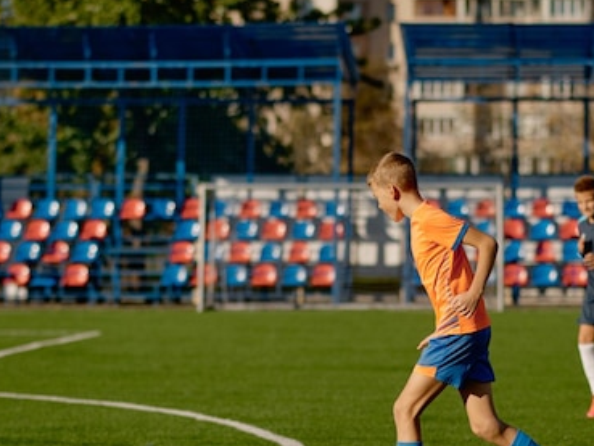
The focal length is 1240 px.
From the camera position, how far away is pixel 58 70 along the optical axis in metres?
28.9

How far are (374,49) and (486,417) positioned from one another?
75573 millimetres

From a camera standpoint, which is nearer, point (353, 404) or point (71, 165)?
point (353, 404)

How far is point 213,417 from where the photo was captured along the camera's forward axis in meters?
8.72

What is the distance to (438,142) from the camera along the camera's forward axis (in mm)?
79870

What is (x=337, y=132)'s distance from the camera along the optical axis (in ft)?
79.6

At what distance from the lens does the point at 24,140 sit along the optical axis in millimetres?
33310

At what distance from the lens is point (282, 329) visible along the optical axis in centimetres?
1758

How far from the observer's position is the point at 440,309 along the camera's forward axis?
508 cm

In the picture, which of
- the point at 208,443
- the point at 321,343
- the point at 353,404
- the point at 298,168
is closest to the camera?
the point at 208,443

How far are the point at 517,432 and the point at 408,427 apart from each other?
0.48 m

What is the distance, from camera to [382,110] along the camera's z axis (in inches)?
2157

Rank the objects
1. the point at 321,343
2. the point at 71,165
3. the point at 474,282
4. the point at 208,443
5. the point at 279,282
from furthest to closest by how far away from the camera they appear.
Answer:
the point at 71,165, the point at 279,282, the point at 321,343, the point at 208,443, the point at 474,282

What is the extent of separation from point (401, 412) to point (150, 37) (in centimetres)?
2037

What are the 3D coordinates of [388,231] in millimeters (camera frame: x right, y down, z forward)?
(1860, 163, 25062)

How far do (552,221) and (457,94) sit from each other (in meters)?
53.3

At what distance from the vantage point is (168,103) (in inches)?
1091

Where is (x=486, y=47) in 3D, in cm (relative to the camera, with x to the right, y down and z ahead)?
(380, -350, 2477)

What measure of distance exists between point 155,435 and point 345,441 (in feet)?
4.10

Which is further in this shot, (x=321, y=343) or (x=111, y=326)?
(x=111, y=326)

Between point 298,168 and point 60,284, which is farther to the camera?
point 298,168

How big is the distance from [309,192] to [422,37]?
13.8 ft

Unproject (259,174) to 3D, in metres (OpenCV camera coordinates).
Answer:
(-0.86, -1.12, 28.86)
